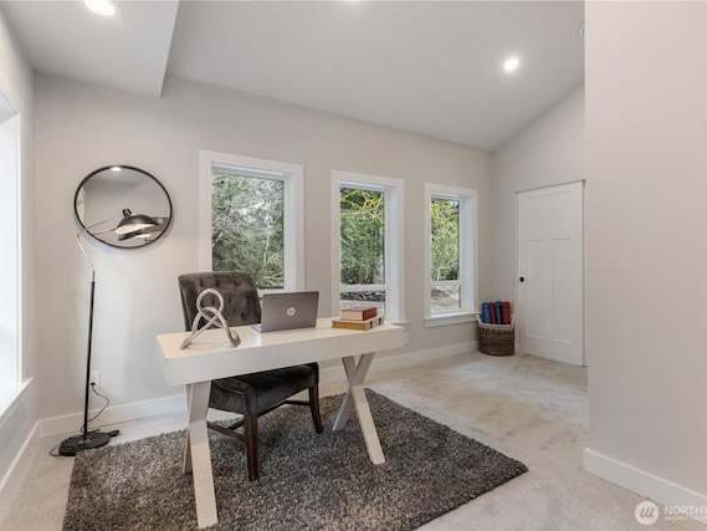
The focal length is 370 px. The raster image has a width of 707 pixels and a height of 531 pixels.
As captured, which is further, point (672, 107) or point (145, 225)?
point (145, 225)

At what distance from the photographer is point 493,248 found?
4670 mm

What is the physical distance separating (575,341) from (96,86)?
4.74 meters

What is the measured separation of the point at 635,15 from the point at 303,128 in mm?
2344

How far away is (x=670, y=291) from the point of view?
64.2 inches

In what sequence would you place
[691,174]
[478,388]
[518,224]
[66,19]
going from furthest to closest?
[518,224] > [478,388] > [66,19] > [691,174]

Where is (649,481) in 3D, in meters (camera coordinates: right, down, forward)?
(1.35, 0.98, 1.69)

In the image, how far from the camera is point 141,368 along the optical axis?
8.58 ft

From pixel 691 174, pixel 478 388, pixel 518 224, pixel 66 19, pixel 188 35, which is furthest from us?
pixel 518 224

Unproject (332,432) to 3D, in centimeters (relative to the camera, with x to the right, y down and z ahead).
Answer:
(-13, 104, 230)

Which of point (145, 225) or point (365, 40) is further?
point (365, 40)

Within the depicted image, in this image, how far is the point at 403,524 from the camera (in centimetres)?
149

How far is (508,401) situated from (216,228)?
8.80 ft

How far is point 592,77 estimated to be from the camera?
1886 millimetres

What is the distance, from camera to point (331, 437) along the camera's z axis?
2.24m

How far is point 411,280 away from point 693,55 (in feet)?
8.95

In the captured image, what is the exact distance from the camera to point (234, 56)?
8.71ft

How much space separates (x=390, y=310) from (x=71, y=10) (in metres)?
3.26

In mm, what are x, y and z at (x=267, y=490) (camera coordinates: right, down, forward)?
(-401, 1048, 1722)

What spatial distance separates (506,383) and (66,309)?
3.44m

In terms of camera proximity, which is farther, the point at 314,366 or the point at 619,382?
the point at 314,366

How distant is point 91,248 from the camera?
2.45 m

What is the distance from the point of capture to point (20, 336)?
198 cm
